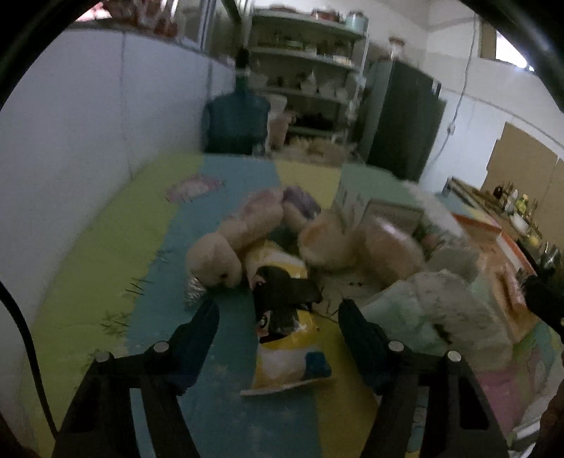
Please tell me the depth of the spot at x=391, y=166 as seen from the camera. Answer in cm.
About 173.5 cm

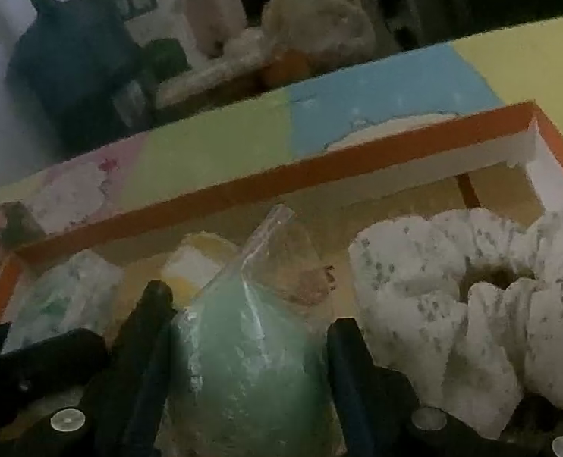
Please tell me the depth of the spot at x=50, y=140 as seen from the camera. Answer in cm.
About 96.5 cm

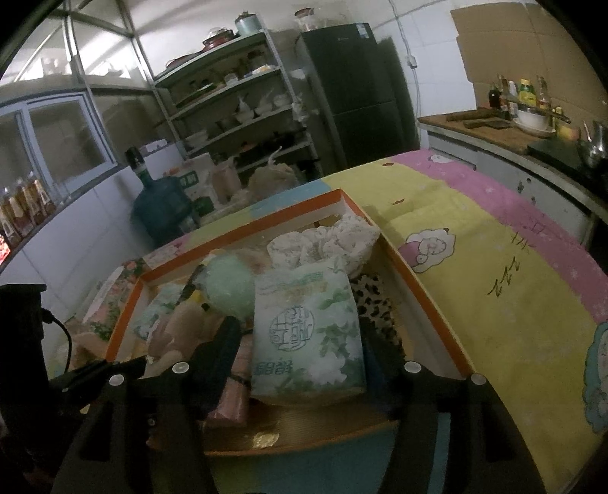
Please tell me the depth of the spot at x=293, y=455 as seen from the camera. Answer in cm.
About 9.6 cm

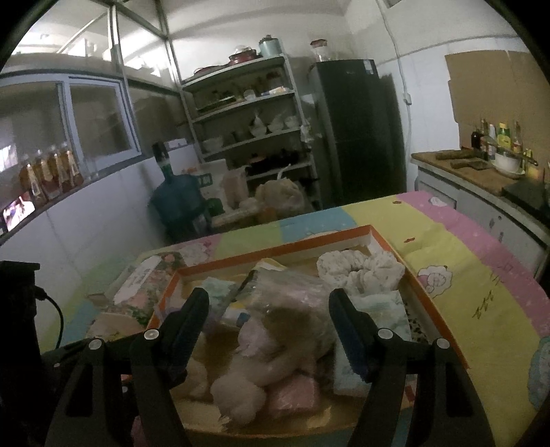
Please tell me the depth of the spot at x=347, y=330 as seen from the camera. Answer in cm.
About 8.4 cm

